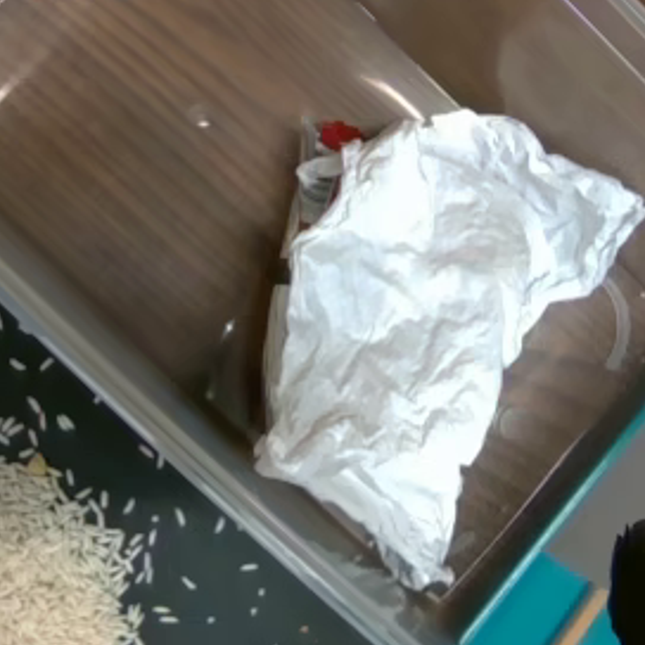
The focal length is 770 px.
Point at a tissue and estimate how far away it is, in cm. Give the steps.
Position in the image: (439, 326)
Edges: (290, 262), (502, 374)
Size in pixels = √((502 − 290)² + (374 − 262)²) = 240 px
True size ≈ 7.9 cm
Depth = focal length × true size / size in pixels = 770 × 7.9 / 240 = 25.3 cm
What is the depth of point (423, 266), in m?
0.268
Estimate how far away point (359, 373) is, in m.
0.248
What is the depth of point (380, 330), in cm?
25.7
